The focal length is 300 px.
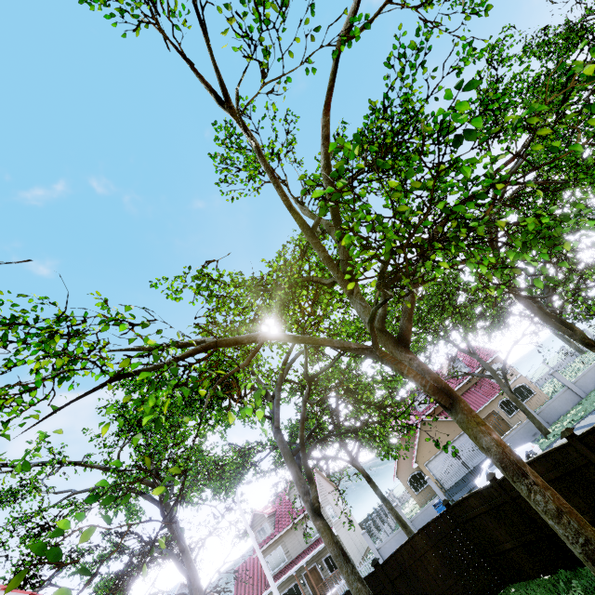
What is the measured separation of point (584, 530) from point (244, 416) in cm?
550

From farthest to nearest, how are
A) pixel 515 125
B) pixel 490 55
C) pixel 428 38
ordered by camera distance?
pixel 490 55, pixel 428 38, pixel 515 125

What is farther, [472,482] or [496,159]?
[472,482]

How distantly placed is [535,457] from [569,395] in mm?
21285

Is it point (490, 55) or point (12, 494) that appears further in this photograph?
point (12, 494)

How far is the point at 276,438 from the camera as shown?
12781 mm

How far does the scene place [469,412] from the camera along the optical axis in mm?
5844

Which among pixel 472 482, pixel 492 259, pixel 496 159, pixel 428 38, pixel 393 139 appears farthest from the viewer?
pixel 472 482

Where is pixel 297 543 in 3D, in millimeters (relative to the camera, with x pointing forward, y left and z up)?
(28922, -45, -23906)

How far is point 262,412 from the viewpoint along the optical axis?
9.07 feet

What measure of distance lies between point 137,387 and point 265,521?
22960 mm

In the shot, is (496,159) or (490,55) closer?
(496,159)

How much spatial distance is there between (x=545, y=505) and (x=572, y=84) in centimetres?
590

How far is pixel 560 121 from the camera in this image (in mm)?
8875

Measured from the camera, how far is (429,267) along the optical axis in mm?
3998

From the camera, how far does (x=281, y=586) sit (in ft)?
91.8

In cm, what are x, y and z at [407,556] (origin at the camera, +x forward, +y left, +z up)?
(1044, -387, -908)

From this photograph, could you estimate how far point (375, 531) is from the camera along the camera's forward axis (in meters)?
26.2

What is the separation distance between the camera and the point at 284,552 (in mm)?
28969

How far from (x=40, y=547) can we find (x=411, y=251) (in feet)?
19.1

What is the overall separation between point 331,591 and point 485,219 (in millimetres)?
33753

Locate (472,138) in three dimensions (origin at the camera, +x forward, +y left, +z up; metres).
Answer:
(2.53, -1.49, 1.35)

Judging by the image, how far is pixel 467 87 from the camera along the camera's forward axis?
2.41 m
